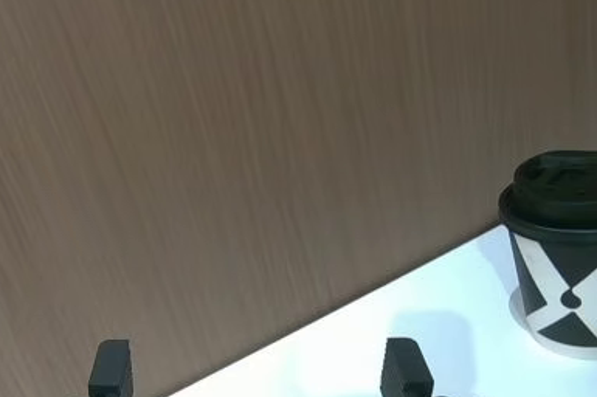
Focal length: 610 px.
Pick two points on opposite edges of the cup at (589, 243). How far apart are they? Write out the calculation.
Physical size ≈ 12.0 cm
Edges: (589, 152), (589, 357)
Size in the image = 357 - 152 = 205 px
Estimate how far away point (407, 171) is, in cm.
47.4
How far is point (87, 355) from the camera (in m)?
0.40
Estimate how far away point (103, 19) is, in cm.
34.3
